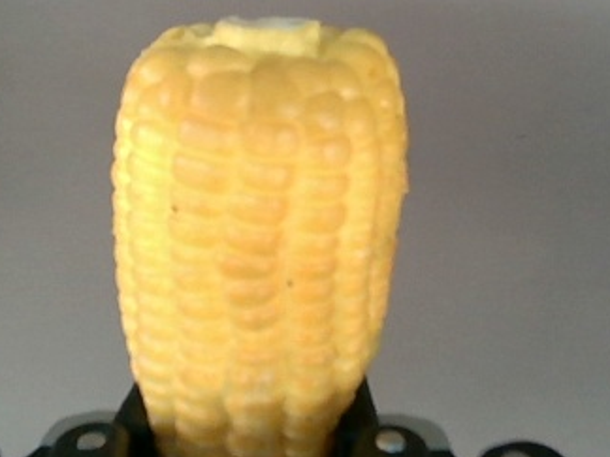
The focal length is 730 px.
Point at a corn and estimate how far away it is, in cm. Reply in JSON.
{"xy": [260, 155], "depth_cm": 10.6}
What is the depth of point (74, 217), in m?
0.54
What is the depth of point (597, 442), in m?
0.61
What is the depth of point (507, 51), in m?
0.49
